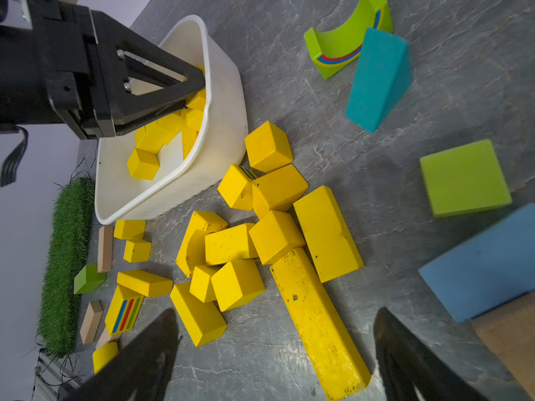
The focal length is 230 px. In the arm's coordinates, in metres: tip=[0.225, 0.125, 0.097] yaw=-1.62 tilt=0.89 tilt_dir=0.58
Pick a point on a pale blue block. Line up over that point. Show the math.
Pale blue block: at (506, 260)
Going straight down, the gripper lands at: (344, 292)
Error right in the image: about 0.085 m
Error up in the image: about 0.025 m
Image right, in the arm's axes = (cos(yaw), sin(yaw)) = (cos(-1.62), sin(-1.62)) = (-0.049, -0.999)
Image up, in the arm's axes = (-sin(yaw), cos(yaw)) = (0.999, -0.049)
Move = error right * image right + error up * image up = 0.085 * (-0.049, -0.999) + 0.025 * (0.999, -0.049) = (0.021, -0.086) m
New position = tip + move = (0.225, 0.125) + (0.021, -0.086) = (0.246, 0.039) m
Distance to move = sqrt(0.021^2 + (-0.086)^2) = 0.089 m
Lined up to begin with (within 0.02 m)? 0.089 >= 0.02, so no
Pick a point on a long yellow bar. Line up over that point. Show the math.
Long yellow bar: at (318, 333)
Going straight down, the gripper lands at: (344, 292)
Error right in the image: about -0.015 m
Error up in the image: about -0.025 m
Image right, in the arm's axes = (cos(yaw), sin(yaw)) = (cos(-1.62), sin(-1.62)) = (-0.049, -0.999)
Image up, in the arm's axes = (-sin(yaw), cos(yaw)) = (0.999, -0.049)
Move = error right * image right + error up * image up = -0.015 * (-0.049, -0.999) + (-0.025) * (0.999, -0.049) = (-0.024, 0.016) m
New position = tip + move = (0.225, 0.125) + (-0.024, 0.016) = (0.201, 0.141) m
Distance to move = sqrt((-0.024)^2 + 0.016^2) = 0.029 m
Lined up to begin with (within 0.02 m)? 0.029 >= 0.02, so no
